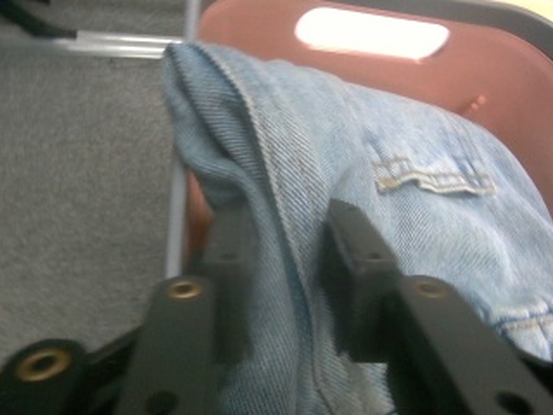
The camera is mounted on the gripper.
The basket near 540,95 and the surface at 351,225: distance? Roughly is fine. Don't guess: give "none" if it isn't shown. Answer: About 7 inches apart.
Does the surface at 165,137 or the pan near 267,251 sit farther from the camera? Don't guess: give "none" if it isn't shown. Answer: none
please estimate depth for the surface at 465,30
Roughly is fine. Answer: About 8 inches.
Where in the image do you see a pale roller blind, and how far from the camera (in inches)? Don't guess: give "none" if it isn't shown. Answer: none
